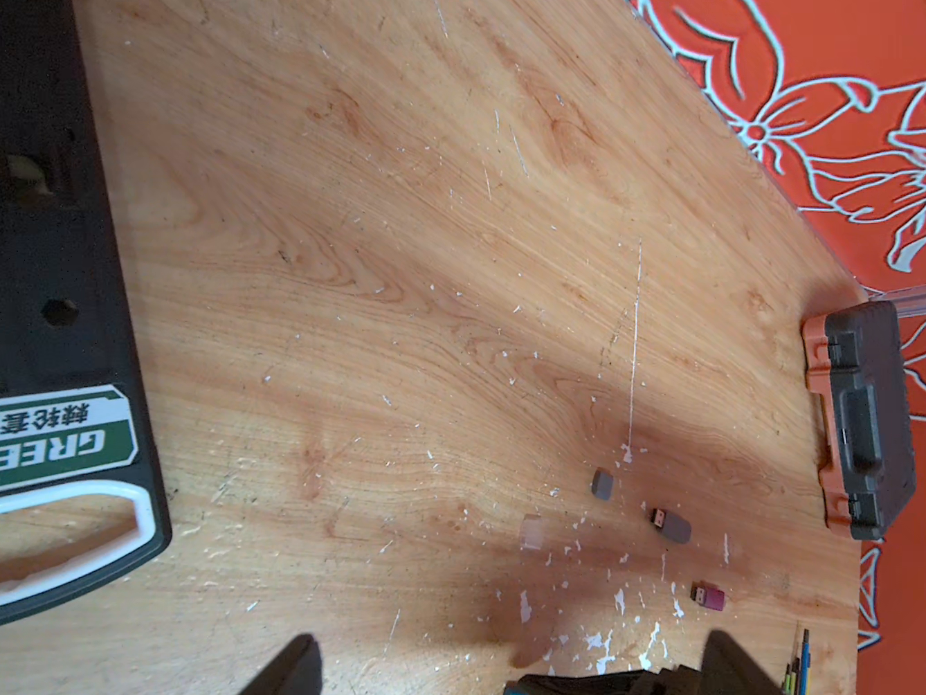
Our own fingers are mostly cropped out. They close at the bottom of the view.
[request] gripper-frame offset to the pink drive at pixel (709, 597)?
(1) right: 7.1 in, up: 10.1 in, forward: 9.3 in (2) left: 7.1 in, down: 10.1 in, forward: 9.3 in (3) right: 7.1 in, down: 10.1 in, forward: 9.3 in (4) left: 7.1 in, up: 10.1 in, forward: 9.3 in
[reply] (3) right: 7.1 in, down: 10.1 in, forward: 9.3 in
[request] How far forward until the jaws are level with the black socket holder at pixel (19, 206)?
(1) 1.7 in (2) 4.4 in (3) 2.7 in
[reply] (2) 4.4 in
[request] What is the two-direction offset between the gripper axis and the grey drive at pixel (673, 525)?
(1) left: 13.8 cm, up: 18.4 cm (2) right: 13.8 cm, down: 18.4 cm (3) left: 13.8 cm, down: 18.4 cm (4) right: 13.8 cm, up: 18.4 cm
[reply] (2) right: 13.8 cm, down: 18.4 cm
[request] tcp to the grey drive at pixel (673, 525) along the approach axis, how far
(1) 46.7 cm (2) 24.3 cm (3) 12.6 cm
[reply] (2) 24.3 cm
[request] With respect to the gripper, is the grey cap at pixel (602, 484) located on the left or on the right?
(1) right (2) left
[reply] (1) right
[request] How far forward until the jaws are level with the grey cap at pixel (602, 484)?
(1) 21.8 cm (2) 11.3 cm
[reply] (1) 21.8 cm
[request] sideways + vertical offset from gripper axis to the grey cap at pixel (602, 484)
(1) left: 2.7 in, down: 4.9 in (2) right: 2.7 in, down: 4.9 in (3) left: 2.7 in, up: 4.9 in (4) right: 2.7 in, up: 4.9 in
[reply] (2) right: 2.7 in, down: 4.9 in
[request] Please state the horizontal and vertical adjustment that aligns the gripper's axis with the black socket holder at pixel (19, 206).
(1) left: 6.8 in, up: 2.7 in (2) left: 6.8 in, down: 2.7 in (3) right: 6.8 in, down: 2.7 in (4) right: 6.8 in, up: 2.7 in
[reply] (1) left: 6.8 in, up: 2.7 in
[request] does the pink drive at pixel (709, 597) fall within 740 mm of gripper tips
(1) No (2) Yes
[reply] (2) Yes
